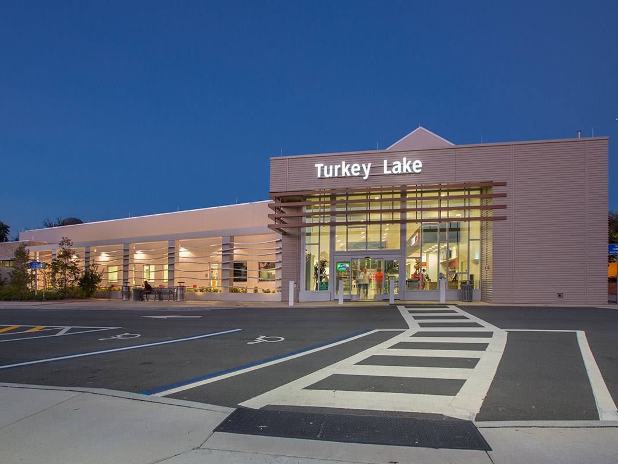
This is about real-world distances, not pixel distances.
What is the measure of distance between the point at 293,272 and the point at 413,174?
329 inches

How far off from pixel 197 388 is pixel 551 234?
65.6 feet

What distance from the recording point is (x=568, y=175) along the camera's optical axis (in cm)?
2082

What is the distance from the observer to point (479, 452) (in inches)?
151

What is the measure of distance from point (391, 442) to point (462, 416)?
1216 millimetres

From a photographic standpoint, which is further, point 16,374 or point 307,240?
point 307,240

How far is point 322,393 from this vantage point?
18.8 ft

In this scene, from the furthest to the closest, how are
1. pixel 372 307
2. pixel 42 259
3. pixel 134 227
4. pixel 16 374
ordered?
pixel 42 259 → pixel 134 227 → pixel 372 307 → pixel 16 374

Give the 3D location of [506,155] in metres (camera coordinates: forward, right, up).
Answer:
(21.56, 9.97, 3.83)

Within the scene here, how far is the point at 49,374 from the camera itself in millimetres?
7039

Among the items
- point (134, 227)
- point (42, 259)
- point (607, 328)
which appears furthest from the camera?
point (42, 259)

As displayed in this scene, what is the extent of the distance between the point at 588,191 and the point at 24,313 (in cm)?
2714

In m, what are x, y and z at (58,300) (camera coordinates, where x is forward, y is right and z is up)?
(27.52, -16.47, -4.50)

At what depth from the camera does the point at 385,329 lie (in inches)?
469

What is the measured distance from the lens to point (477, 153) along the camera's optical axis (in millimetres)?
21881

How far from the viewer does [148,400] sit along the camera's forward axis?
527cm

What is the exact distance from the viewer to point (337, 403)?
5.32 metres

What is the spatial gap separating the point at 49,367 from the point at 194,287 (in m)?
21.5

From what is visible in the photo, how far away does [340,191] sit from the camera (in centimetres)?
2316

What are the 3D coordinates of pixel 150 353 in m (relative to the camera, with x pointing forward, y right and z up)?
(8.83, -3.34, -2.56)

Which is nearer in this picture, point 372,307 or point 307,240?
point 372,307

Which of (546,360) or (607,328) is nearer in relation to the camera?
(546,360)

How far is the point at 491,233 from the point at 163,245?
72.4 feet
